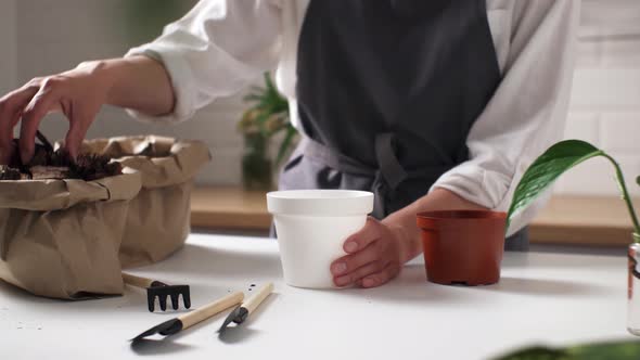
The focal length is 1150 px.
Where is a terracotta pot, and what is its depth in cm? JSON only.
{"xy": [462, 246], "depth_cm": 159.6}
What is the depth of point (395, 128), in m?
2.087
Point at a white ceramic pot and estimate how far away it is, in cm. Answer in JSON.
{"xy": [316, 230], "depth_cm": 154.8}
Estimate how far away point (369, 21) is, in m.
2.082
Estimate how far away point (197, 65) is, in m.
2.066
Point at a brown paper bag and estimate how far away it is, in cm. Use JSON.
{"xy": [156, 192], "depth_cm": 176.1}
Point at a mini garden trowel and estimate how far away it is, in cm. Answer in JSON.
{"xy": [192, 317], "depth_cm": 137.3}
